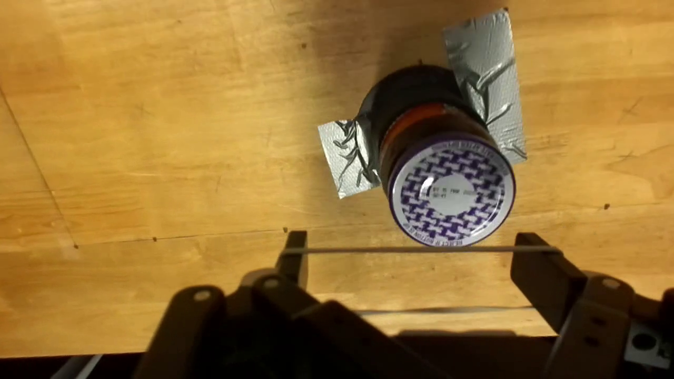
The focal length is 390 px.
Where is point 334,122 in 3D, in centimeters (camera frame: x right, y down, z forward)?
(-0.4, -5.8, 32.4)

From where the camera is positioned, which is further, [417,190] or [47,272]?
[47,272]

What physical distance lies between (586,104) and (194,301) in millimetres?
324

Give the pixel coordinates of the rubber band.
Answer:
(379, 249)

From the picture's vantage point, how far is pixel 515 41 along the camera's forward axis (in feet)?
0.949

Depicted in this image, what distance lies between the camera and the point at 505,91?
11.97 inches

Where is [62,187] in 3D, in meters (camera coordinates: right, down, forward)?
(-0.262, -0.004, 0.368)

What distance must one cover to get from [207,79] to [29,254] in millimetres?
280

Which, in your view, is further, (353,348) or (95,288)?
(95,288)

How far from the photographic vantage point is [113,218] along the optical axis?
14.87 inches

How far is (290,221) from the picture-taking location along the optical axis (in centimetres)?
36.6

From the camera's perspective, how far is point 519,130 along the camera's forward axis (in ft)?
1.035

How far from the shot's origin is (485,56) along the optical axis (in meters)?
0.295

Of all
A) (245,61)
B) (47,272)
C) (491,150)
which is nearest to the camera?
(491,150)

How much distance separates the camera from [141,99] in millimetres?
328

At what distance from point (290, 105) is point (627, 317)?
27.3 cm

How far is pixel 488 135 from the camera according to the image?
0.202 m

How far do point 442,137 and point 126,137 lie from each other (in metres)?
0.286
